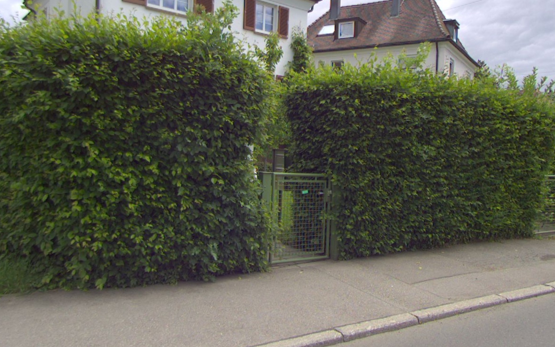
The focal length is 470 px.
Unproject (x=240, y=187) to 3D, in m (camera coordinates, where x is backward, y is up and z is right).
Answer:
(-5.47, -0.16, -0.43)

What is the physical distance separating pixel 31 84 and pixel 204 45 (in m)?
1.79

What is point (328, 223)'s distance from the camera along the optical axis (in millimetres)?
6595

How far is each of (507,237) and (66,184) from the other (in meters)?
7.44

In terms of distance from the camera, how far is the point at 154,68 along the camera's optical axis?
4.77 metres

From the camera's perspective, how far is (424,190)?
7185 millimetres

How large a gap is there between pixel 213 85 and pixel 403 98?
296 cm

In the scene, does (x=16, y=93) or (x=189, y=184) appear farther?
(x=189, y=184)

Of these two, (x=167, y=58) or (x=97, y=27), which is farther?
(x=167, y=58)

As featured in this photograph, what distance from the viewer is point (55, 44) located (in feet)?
14.9

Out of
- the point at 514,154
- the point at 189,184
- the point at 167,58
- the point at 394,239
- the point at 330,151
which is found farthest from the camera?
the point at 514,154

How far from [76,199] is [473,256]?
18.4ft

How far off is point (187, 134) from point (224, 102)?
563 millimetres

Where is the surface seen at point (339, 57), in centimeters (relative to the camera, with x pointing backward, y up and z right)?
(-644, 155, 85)

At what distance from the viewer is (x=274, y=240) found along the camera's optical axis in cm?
664

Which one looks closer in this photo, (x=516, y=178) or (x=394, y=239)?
(x=394, y=239)

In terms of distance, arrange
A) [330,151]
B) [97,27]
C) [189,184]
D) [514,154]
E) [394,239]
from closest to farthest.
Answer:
1. [97,27]
2. [189,184]
3. [330,151]
4. [394,239]
5. [514,154]

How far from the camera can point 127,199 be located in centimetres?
487

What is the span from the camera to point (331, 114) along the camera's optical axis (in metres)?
6.46

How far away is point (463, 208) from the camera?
7.66 meters

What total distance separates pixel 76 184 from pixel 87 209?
0.87ft

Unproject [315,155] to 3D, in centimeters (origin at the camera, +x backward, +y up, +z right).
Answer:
(-684, 26, 55)

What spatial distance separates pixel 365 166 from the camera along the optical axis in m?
6.65
